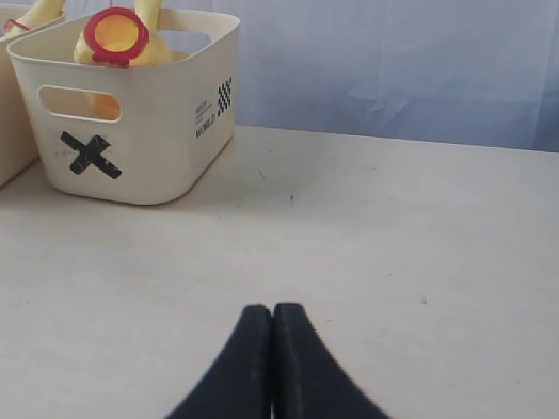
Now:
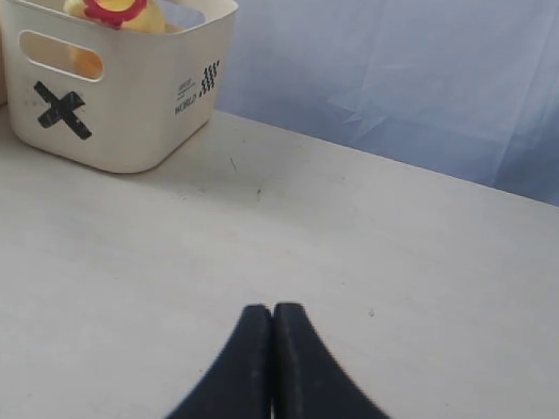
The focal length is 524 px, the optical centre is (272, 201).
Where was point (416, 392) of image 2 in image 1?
[483, 373]
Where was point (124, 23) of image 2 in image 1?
[131, 61]
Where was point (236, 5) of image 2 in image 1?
[238, 21]
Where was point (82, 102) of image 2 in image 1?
[107, 144]
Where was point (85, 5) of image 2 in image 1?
[92, 52]
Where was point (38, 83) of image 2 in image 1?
[64, 133]
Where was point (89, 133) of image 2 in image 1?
[119, 172]
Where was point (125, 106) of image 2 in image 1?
[147, 139]
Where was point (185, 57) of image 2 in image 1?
[195, 81]
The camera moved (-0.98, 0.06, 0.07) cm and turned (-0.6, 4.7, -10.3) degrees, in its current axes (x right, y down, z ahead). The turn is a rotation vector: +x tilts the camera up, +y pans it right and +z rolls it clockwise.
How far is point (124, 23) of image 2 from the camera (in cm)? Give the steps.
Same point in image 1: (131, 61)
Lens distortion: small
Without the rotation = (131, 61) rotated by (0.6, -4.7, 10.3) degrees = (112, 24)
Parallax in x = 112 − 124 = -12 px
Pixels from centre = 112 − 272 = -160 px
Depth = (focal length × move right − pixels from centre × move ahead) / parallax = (524 × (-0.98) − (-160) × 0.07) / (-12) = (-513.52 − (-11.2)) / (-12) = -502.32 / (-12) = 41.9 cm
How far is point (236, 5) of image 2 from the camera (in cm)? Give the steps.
Same point in image 1: (238, 21)
Lens distortion: small
Without the rotation = (238, 21) rotated by (0.6, -4.7, 10.3) degrees = (228, 7)
Parallax in x = 228 − 236 = -8 px, too small to triangulate
Estimated depth ≈ 59.1 cm
